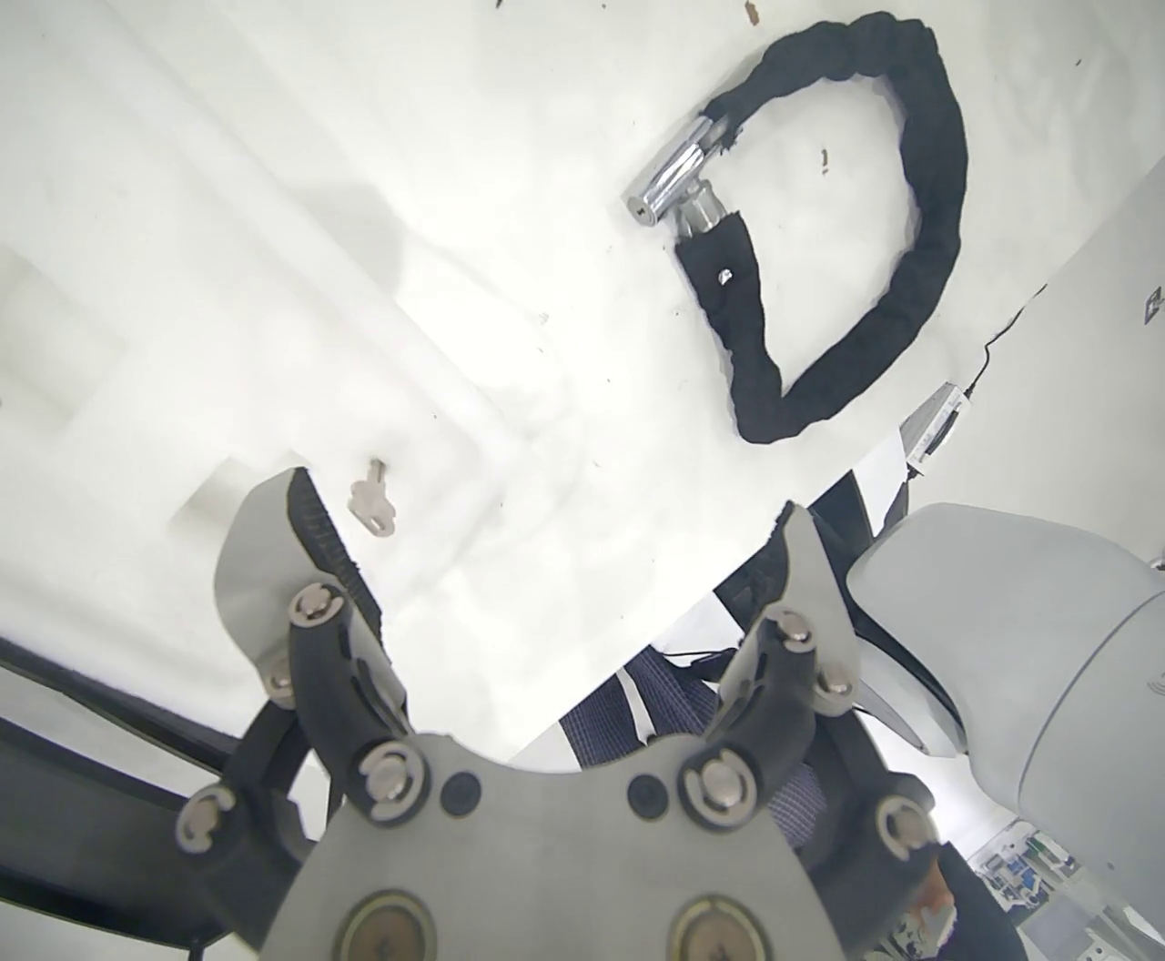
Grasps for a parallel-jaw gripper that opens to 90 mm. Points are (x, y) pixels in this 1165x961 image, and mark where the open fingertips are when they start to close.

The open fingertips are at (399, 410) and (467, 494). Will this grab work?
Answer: No

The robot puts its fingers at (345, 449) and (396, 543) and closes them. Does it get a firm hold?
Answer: Yes

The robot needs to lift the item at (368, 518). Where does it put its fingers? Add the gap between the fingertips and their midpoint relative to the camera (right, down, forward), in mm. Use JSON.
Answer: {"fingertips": [[331, 515], [414, 482]], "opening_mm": 36, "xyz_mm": [-75, 5, 177]}

